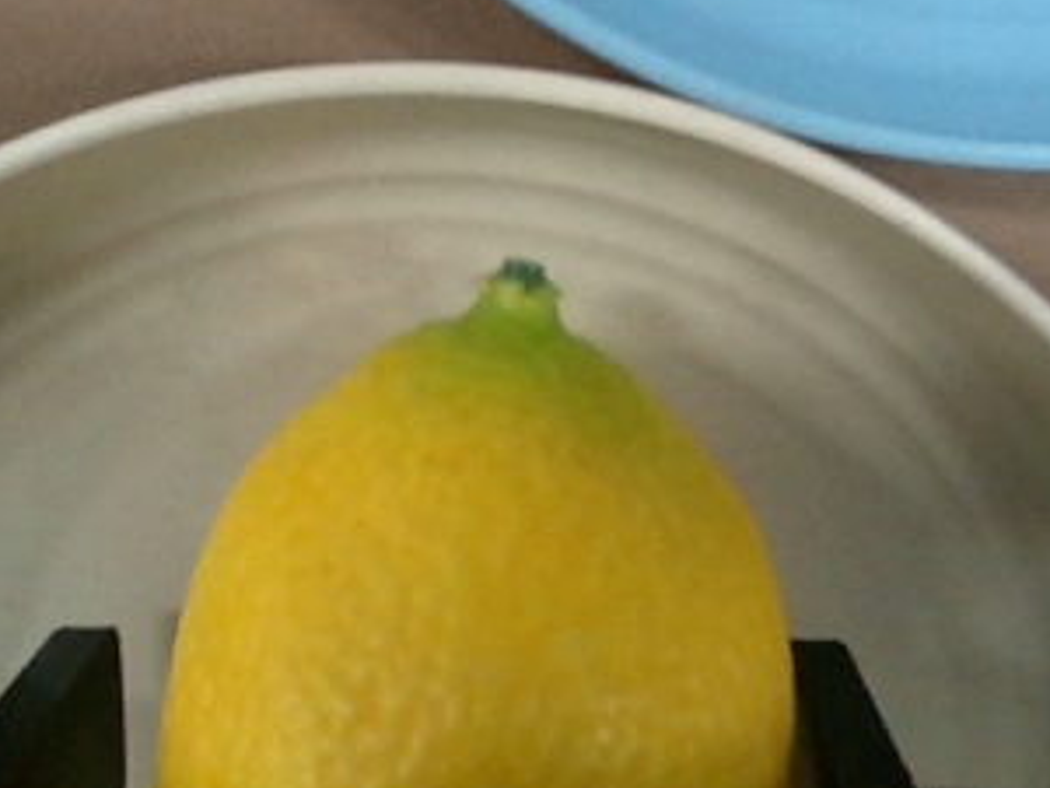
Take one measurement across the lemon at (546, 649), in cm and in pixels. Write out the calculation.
Physical span ≈ 5.3 cm
Edges: (176, 649), (785, 649)
Apparent span = 785 - 176 = 609 px
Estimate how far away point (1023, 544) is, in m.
0.157
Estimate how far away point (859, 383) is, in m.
0.152
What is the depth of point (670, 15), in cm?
13.4
